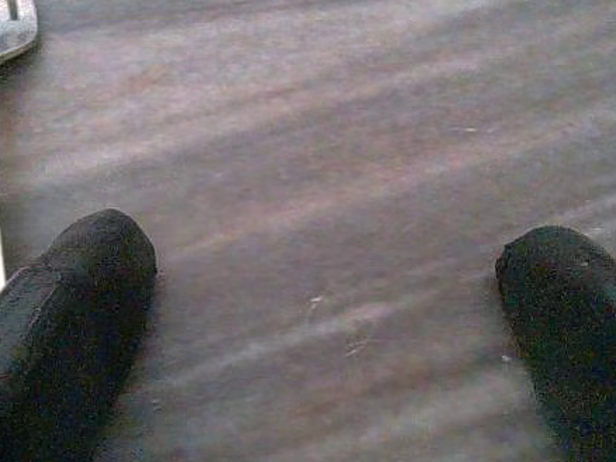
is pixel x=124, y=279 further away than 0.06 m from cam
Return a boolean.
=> True
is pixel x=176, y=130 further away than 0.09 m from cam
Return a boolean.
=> True
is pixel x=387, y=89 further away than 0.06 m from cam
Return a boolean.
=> True
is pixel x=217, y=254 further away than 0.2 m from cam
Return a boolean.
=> False
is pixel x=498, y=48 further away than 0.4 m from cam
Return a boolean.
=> False
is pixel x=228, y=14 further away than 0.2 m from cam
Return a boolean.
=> False
